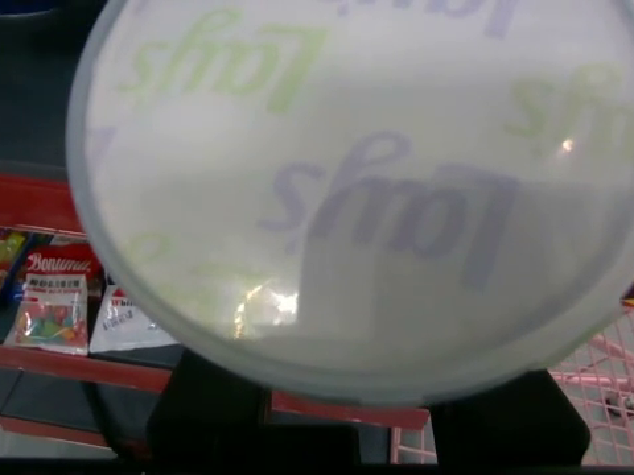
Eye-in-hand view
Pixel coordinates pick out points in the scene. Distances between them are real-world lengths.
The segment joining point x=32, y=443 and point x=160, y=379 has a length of 60.3 cm.
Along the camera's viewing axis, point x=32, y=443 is 98.4 cm out.
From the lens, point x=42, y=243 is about 71.2 cm away.
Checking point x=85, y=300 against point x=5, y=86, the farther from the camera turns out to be point x=85, y=300.
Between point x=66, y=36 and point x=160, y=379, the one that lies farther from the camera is point x=160, y=379.
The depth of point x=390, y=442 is 94.7 cm.
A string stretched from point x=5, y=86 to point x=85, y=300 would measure 40.0 cm.
